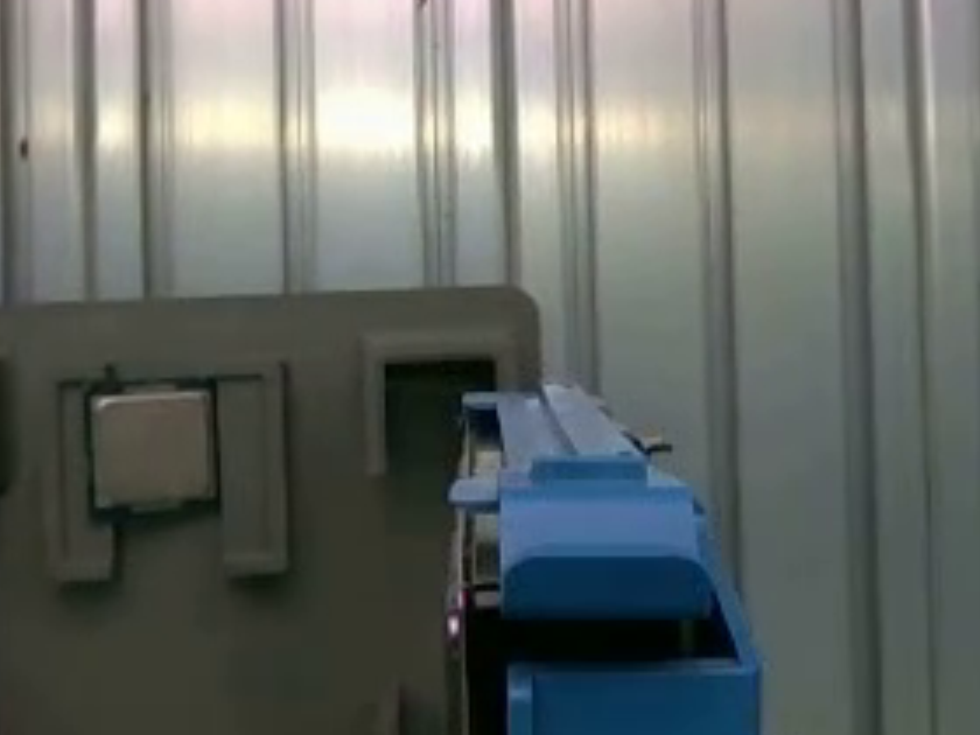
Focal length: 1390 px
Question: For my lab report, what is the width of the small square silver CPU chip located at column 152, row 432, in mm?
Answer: Best guess: 32 mm.

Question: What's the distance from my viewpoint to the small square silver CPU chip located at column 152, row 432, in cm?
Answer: Maybe 37.7 cm.

